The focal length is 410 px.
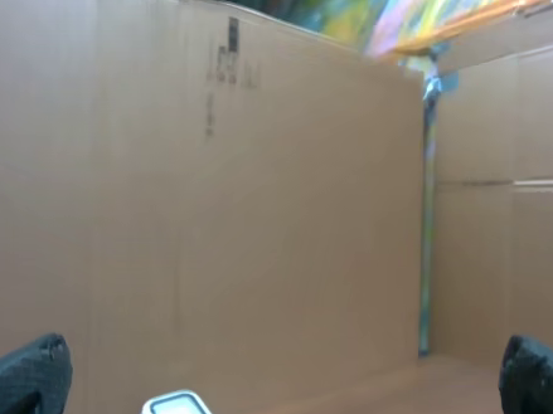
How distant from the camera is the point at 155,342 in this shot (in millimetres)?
670

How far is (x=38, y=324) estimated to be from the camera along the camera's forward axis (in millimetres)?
574

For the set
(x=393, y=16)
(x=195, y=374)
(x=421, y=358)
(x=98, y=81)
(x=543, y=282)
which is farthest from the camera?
(x=393, y=16)

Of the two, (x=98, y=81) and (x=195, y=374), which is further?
(x=195, y=374)

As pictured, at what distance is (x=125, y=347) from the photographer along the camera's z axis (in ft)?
2.111

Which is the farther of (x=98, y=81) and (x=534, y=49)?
(x=534, y=49)

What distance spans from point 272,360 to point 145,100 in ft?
1.768

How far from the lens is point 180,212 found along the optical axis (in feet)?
2.288

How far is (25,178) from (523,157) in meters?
0.999

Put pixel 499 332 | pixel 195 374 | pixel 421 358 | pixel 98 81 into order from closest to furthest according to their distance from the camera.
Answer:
1. pixel 98 81
2. pixel 195 374
3. pixel 499 332
4. pixel 421 358

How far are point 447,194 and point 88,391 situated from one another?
93.8 centimetres

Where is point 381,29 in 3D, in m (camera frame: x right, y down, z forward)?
(0.345, -0.586, 1.351)

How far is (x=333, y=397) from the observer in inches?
32.64

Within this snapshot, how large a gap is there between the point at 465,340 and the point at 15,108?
1.082 metres

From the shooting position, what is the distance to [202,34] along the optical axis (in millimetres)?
716

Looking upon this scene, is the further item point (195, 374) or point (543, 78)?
point (543, 78)

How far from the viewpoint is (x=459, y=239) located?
106.2 centimetres

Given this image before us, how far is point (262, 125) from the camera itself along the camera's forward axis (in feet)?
2.603

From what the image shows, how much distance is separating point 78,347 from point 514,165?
977 millimetres

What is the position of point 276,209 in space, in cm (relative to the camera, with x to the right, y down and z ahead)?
(0.0, 0.5, 81.4)

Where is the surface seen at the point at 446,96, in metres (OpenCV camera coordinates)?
(0.461, -0.300, 1.105)

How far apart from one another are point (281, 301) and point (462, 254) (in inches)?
20.90

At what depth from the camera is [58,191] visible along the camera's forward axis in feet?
1.935
